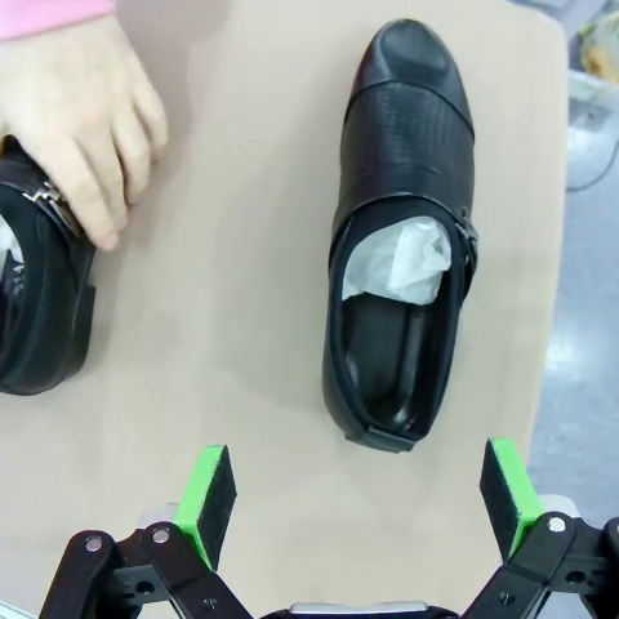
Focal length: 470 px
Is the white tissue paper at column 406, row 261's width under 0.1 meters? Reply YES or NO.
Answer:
YES
